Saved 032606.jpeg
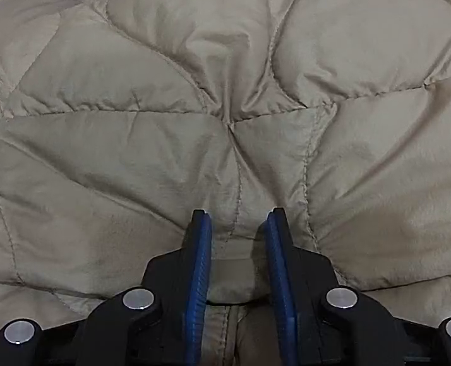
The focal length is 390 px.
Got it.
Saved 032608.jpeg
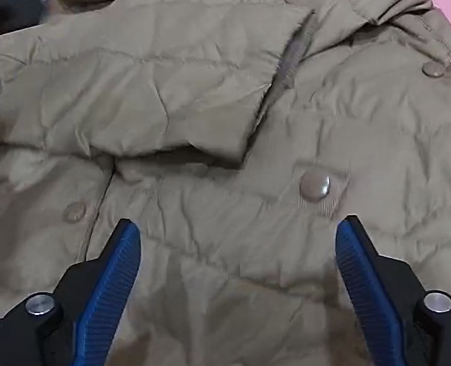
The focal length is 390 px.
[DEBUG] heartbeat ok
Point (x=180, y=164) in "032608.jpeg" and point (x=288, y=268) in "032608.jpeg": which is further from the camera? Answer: point (x=180, y=164) in "032608.jpeg"
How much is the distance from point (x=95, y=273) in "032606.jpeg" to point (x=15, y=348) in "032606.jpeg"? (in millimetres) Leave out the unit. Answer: 42
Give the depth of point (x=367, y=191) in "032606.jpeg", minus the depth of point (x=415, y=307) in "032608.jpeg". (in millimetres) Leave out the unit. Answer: 34
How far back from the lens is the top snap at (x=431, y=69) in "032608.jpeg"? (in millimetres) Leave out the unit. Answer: 178
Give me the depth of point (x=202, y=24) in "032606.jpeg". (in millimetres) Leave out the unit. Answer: 141
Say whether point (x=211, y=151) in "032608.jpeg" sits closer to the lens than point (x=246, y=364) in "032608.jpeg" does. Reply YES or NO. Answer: NO
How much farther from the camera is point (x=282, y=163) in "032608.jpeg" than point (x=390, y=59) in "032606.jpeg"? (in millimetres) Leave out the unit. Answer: 43
